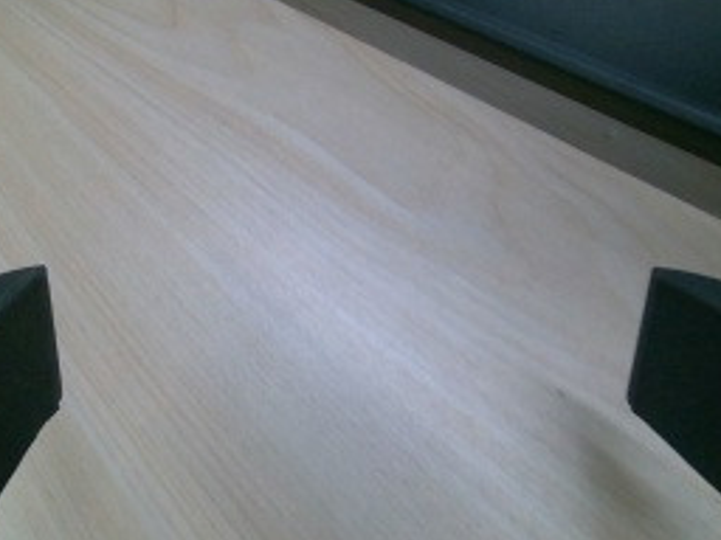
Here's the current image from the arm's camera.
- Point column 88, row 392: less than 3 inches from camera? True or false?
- false
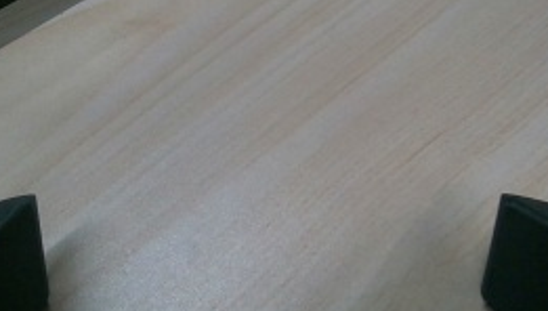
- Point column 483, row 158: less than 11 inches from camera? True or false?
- true
